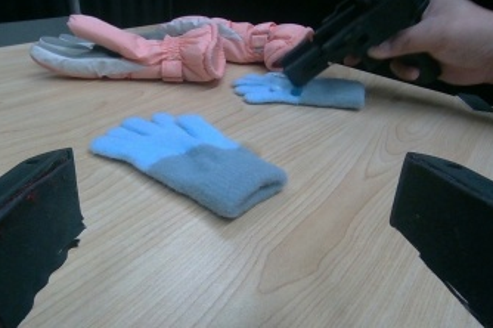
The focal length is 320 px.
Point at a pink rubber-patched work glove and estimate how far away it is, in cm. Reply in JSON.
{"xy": [173, 58], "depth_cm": 33.7}
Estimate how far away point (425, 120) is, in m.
0.312
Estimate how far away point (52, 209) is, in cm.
7.9
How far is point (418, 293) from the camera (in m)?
0.150
